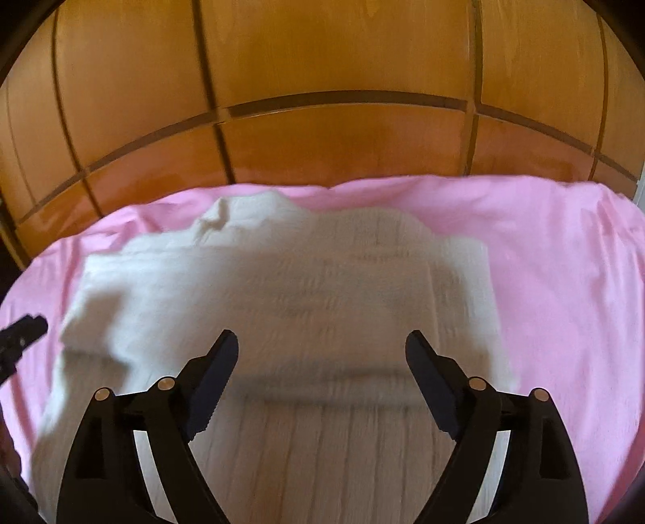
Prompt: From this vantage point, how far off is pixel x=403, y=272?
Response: 18.0 centimetres.

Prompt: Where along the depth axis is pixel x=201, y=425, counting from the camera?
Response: 6.6 centimetres.

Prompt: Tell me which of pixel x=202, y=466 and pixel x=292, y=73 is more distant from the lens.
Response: Pixel x=292, y=73.

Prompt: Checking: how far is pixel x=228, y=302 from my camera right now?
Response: 17.7 centimetres.

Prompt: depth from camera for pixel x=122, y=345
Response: 15.5 centimetres.

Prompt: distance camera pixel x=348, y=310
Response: 16.4 centimetres.

